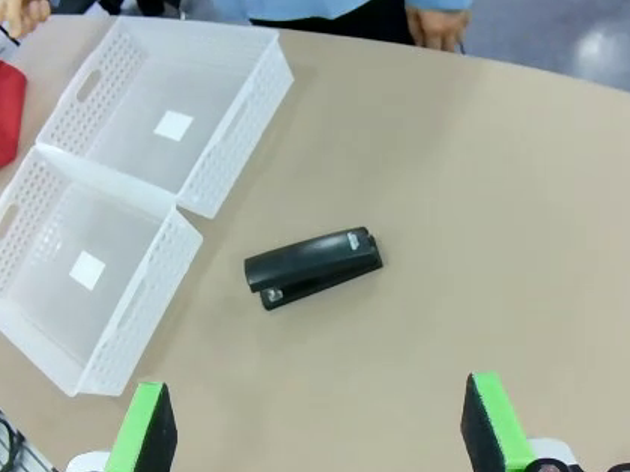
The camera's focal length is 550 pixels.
Operator: How much does the small black stapler measure along its longest side? Use centimeters. Roughly is fine. Spell it out.
Robot: Eleven centimetres.
Operator: From the camera, how far is the small white label at pixel 175,124? Use centimeters. Roughly is fine. Spell it out.
Robot: Sixty-six centimetres.
Operator: what is distance of the small black stapler to the camera
Use centimeters. Roughly is fine. Spell it out.
Robot: Forty-seven centimetres.
